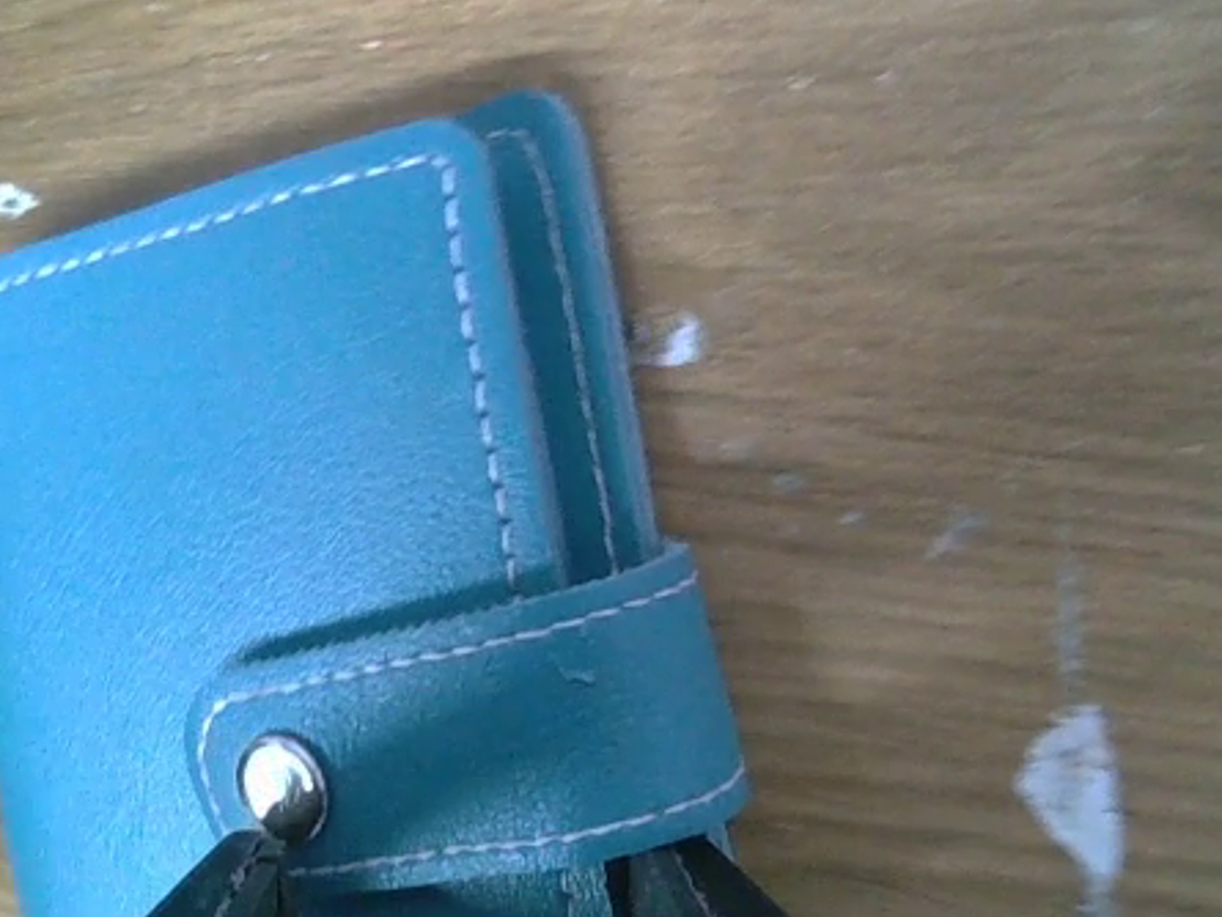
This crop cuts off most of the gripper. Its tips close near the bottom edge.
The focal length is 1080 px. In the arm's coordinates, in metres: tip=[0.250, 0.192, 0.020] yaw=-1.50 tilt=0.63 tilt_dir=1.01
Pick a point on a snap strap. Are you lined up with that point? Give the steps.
Snap strap: at (553, 728)
Going straight down, the gripper lands at: (462, 889)
Gap right in the picture ≈ 0.012 m
Gap up in the picture ≈ 0.017 m
Picture right, in the arm's axes = (cos(yaw), sin(yaw)) = (cos(-1.50), sin(-1.50)) = (0.071, -0.997)
Picture up, in the arm's axes = (-sin(yaw), cos(yaw)) = (0.997, 0.071)
Move = gap right × picture right + gap up × picture up = 0.012 × (0.071, -0.997) + 0.017 × (0.997, 0.071) = (0.018, -0.011) m
New position = tip + move = (0.250, 0.192) + (0.018, -0.011) = (0.268, 0.181) m
Distance to move = √(0.018² + (-0.011)²) = 0.021 m
Lined up (within 0.02 m)? 0.021 ≥ 0.02, so no
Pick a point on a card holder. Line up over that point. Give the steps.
Card holder: at (284, 446)
Going straight down, the gripper lands at: (462, 889)
Gap right in the picture ≈ -0.013 m
Gap up in the picture ≈ 0.039 m
Picture right, in the arm's axes = (cos(yaw), sin(yaw)) = (cos(-1.50), sin(-1.50)) = (0.071, -0.997)
Picture up, in the arm's axes = (-sin(yaw), cos(yaw)) = (0.997, 0.071)
Move = gap right × picture right + gap up × picture up = -0.013 × (0.071, -0.997) + 0.039 × (0.997, 0.071) = (0.038, 0.016) m
New position = tip + move = (0.250, 0.192) + (0.038, 0.016) = (0.288, 0.208) m
Distance to move = √(0.038² + 0.016²) = 0.041 m
Already lined up (within 0.02 m)? 0.041 ≥ 0.02, so no
